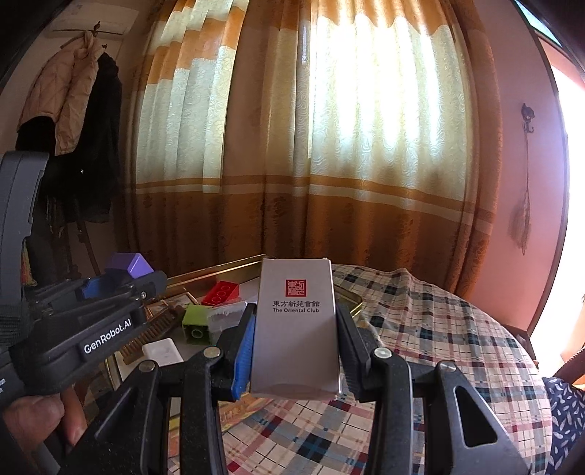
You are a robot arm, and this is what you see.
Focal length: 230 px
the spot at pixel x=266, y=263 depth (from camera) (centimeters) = 12.9
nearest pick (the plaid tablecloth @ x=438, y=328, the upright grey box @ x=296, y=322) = upright grey box
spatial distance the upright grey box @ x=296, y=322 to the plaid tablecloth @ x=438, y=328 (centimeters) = 29.0
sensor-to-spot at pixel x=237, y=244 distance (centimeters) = 80.9
